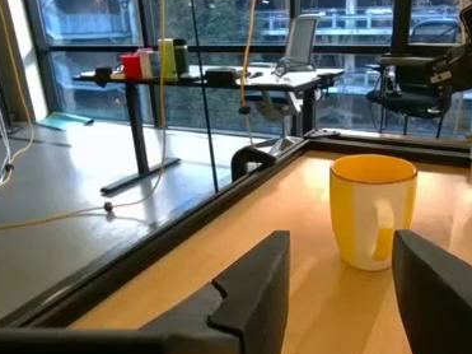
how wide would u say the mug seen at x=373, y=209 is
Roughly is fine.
3 inches
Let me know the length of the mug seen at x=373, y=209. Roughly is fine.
5 inches
